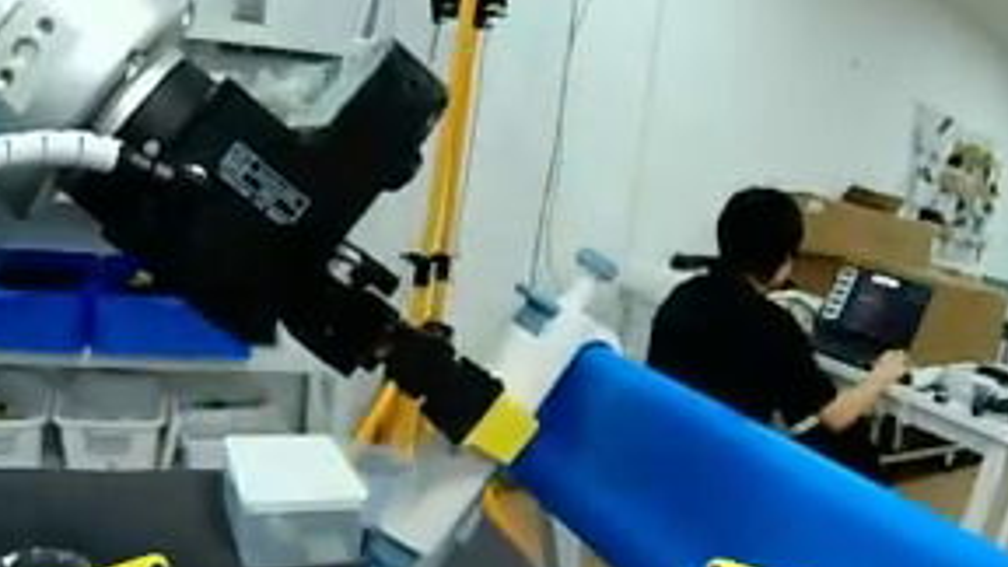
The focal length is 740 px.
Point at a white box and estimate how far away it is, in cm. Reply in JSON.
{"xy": [292, 488], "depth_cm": 57.3}
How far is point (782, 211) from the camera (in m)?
1.509
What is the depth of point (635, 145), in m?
2.791
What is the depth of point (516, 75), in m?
2.539
